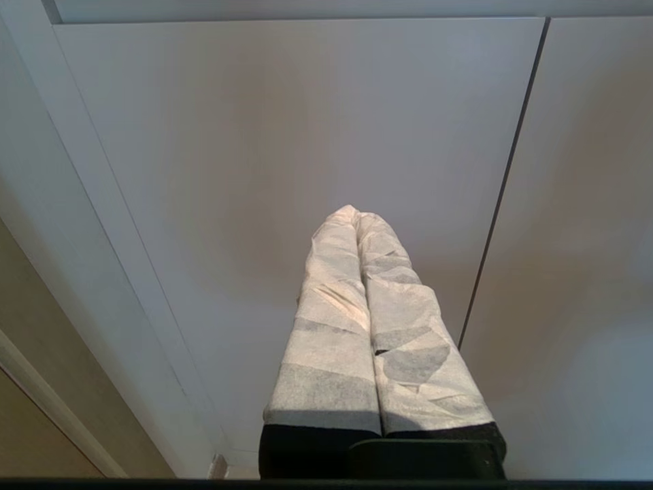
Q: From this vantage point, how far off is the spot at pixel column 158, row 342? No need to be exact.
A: 70 centimeters
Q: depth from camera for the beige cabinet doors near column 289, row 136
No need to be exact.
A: 45 centimeters
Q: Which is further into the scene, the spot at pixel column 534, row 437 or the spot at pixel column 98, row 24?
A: The spot at pixel column 534, row 437
